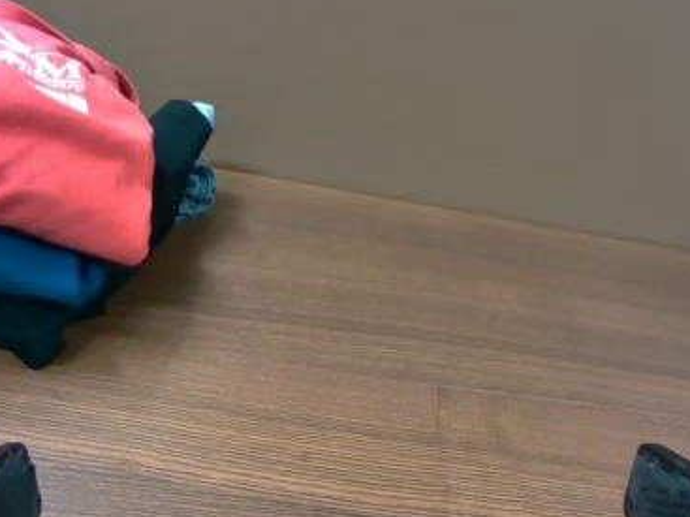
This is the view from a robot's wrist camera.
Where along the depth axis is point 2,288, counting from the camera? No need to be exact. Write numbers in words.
three hundred eleven millimetres
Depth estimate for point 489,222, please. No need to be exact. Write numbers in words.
six hundred sixteen millimetres
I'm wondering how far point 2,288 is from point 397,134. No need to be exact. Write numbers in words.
three hundred eighty-seven millimetres
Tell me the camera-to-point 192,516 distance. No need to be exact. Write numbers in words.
two hundred seventy-six millimetres
